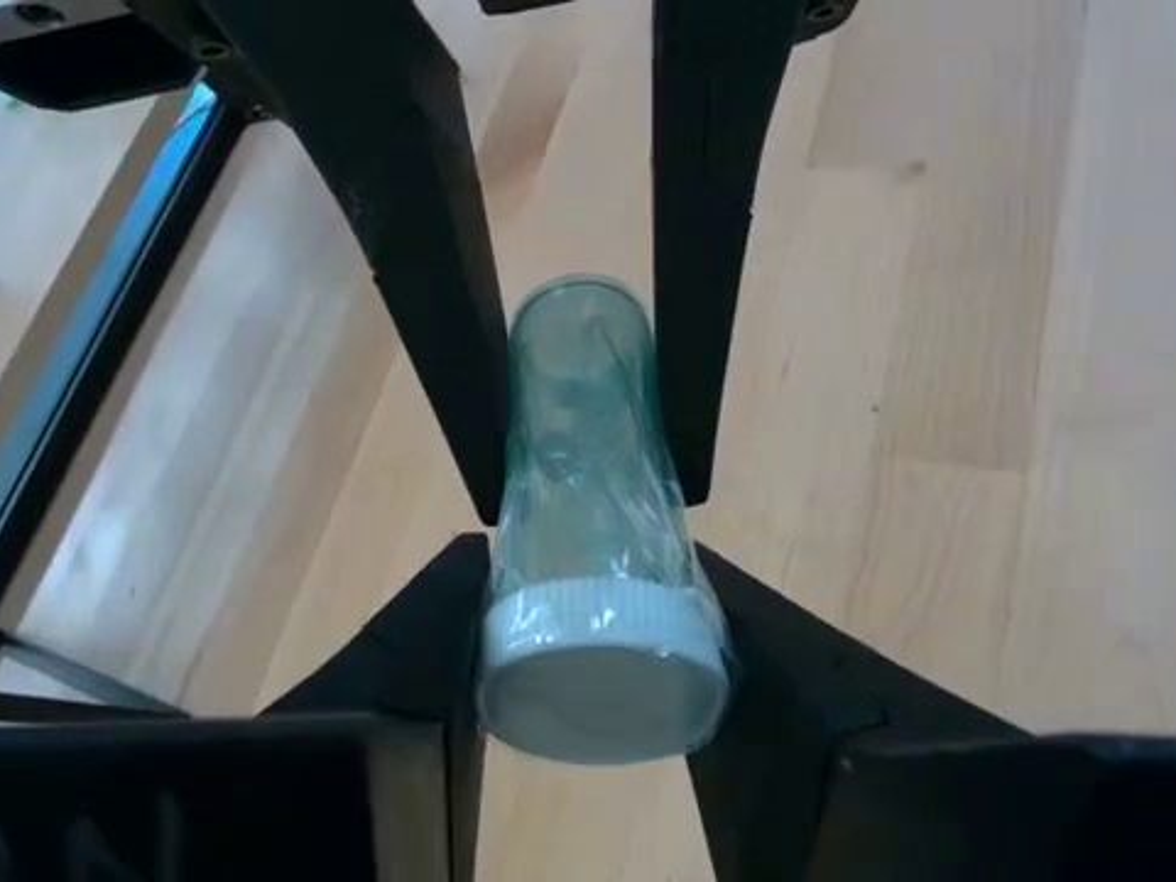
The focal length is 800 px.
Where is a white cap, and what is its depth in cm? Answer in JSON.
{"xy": [601, 657], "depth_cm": 7.4}
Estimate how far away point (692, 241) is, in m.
0.090
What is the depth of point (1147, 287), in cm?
26.0
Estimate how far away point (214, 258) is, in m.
0.545
